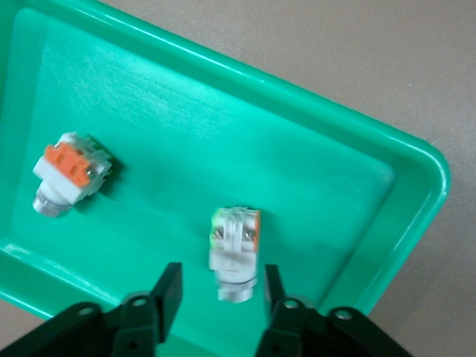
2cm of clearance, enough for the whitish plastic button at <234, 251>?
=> nope
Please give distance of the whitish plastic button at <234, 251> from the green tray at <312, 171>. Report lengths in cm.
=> 7.8cm
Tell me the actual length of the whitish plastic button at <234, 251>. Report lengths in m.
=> 0.067m
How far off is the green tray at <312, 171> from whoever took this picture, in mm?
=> 204mm
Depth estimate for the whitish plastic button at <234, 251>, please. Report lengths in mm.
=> 193mm
